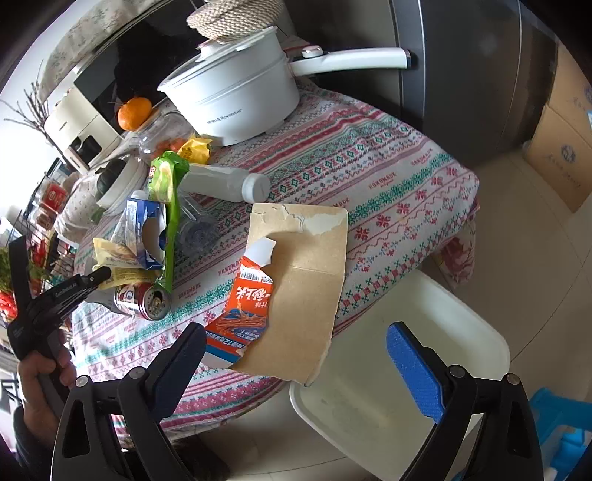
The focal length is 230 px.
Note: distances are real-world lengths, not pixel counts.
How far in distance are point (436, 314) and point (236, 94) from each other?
1.402 feet

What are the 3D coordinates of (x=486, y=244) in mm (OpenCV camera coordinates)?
(510, -4, 455)

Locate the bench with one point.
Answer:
[389,178]

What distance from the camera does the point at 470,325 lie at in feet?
0.674

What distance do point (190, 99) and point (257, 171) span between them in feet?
0.561

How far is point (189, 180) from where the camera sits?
32.4cm

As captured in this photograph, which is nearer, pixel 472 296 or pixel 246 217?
pixel 246 217

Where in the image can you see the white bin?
(444, 356)

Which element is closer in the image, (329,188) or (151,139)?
(329,188)

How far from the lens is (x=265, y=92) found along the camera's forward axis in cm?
31.2

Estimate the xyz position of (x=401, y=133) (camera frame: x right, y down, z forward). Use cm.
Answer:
(15.9, -16.8, 29.7)

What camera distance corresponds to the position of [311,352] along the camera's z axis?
184 mm

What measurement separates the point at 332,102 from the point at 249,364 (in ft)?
1.394

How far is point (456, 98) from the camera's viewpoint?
317mm

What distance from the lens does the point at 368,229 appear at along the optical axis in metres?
0.238

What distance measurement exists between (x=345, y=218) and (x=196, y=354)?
0.180m

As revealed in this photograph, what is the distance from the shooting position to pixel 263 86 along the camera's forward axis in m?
0.301

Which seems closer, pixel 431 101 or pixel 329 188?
pixel 329 188

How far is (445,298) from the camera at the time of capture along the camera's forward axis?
0.224m
